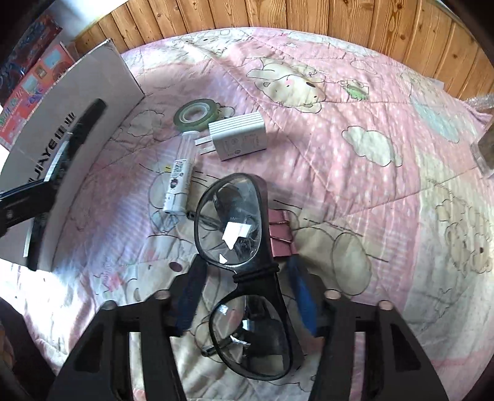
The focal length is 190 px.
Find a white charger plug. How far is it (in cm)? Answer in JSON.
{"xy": [239, 138], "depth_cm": 13.8}
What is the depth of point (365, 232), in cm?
12.0
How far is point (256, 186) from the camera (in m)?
0.11
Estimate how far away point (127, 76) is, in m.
0.17
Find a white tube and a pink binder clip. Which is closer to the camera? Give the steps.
White tube: at (179, 182), depth ≈ 14.5 cm
Pink binder clip: at (279, 234), depth ≈ 11.9 cm
Depths: 11.9 < 14.5
Answer: pink binder clip
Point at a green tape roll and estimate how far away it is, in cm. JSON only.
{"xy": [197, 113], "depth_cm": 17.8}
